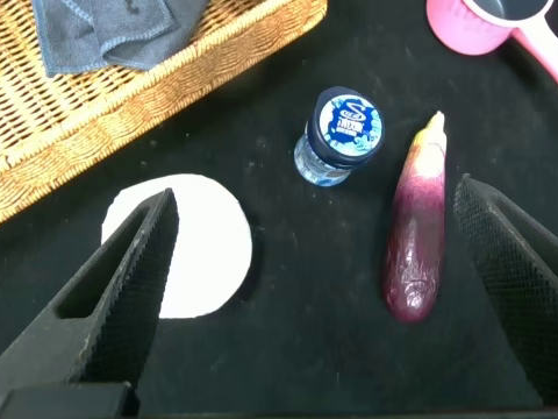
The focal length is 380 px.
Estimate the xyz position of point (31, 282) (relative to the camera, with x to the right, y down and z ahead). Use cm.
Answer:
(-17.9, 5.3, 27.3)

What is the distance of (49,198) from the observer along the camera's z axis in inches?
11.10

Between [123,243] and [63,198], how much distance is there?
231 millimetres

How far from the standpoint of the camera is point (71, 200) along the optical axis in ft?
0.930

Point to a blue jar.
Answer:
[340, 134]

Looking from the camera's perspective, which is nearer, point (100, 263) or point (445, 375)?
point (100, 263)

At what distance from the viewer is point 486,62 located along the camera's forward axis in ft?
1.087

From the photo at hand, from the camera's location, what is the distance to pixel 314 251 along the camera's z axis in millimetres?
295

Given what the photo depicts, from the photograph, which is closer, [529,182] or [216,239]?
[216,239]

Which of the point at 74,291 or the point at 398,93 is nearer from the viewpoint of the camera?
the point at 74,291

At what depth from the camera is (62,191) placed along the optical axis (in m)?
0.284

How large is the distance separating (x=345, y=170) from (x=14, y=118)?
247 mm

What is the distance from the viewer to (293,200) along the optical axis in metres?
0.299

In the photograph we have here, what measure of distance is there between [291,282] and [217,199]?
0.285 ft

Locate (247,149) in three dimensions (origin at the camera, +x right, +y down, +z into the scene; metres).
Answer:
(-0.025, -0.048, 0.301)

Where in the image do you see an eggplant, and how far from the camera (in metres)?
(415, 226), 0.267 metres

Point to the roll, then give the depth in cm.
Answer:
[194,244], 26.7 cm

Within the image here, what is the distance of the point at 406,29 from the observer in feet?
1.075

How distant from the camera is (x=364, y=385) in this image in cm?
28.4

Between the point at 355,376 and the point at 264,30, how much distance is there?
0.265 m
